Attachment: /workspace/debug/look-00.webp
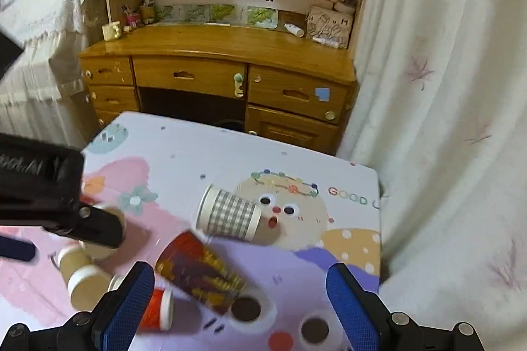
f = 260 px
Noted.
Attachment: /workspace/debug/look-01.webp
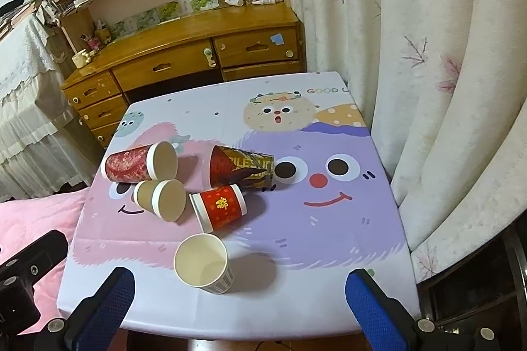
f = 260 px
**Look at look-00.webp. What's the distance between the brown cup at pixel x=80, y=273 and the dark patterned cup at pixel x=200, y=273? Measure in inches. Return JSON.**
{"estimate_in": 7.3}

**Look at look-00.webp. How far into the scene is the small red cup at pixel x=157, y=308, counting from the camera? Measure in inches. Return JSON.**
{"estimate_in": 12.8}

